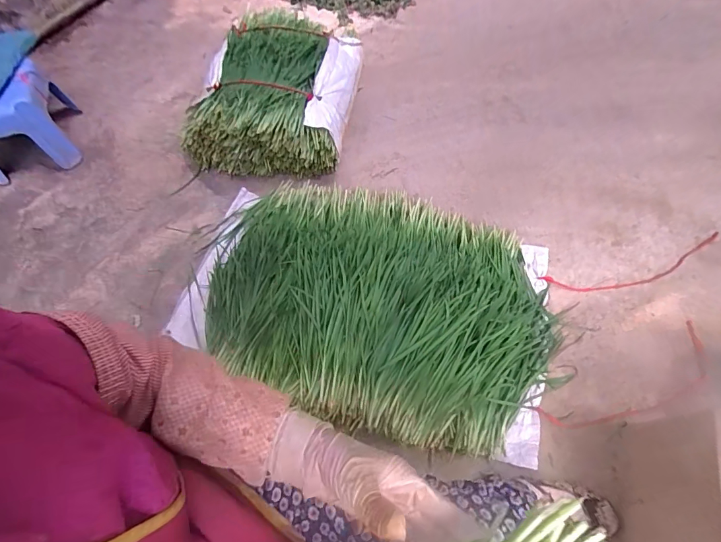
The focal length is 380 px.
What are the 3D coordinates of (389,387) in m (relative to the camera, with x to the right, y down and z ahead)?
(0.055, 0.216, 0.711)

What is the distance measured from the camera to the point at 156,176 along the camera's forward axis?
1.188 metres

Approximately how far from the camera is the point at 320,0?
74.48 inches

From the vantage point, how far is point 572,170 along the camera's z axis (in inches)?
48.32

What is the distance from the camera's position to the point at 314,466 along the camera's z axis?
312mm

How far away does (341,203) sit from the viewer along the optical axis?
98.1 centimetres

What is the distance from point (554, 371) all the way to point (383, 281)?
0.457m

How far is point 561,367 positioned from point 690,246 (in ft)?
1.776

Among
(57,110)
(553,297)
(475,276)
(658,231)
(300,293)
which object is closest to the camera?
(300,293)

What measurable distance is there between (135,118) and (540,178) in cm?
131.1

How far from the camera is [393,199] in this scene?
0.950 meters

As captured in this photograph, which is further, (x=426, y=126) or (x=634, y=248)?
(x=426, y=126)

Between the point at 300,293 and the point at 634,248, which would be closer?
the point at 300,293

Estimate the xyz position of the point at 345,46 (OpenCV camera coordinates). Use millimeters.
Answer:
(-53, -796, 1359)

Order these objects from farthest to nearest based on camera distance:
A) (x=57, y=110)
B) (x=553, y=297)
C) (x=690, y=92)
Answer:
1. (x=690, y=92)
2. (x=57, y=110)
3. (x=553, y=297)

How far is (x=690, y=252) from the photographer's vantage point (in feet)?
3.399

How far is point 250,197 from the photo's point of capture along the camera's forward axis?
1.135 metres

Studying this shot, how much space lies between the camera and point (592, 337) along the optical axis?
0.925 m

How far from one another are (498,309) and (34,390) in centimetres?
79.5

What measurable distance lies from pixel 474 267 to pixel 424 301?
7.33 inches

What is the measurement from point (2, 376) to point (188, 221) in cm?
101.9

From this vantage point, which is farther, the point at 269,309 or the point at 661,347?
the point at 661,347

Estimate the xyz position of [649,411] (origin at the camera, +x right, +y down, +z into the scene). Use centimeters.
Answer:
(62.6, 30.4, 82.8)
